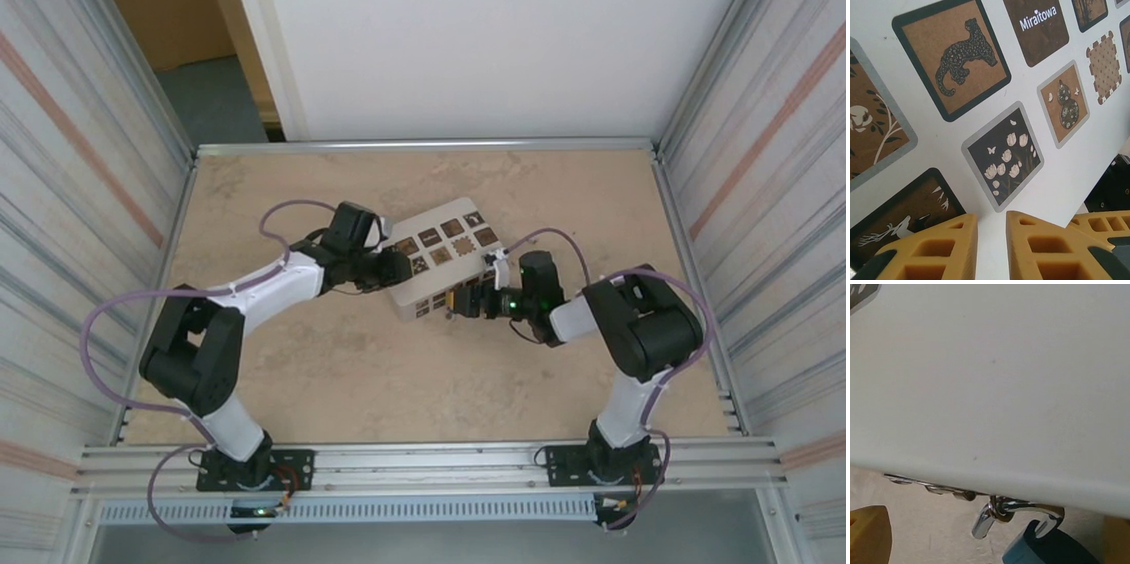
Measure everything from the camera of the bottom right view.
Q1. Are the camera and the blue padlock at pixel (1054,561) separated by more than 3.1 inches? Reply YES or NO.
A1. YES

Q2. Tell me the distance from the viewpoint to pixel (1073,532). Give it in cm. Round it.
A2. Measured from the camera, pixel (1073,532) is 13 centimetres away.

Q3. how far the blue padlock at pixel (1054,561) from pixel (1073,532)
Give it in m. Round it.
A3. Taking depth into account, the blue padlock at pixel (1054,561) and pixel (1073,532) are 0.02 metres apart.

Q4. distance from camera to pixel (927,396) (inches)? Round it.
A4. Looking through the camera, pixel (927,396) is about 3 inches away.

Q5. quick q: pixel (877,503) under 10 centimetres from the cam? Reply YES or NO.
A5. NO

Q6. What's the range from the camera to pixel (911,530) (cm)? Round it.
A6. Pixel (911,530) is at a depth of 20 centimetres.

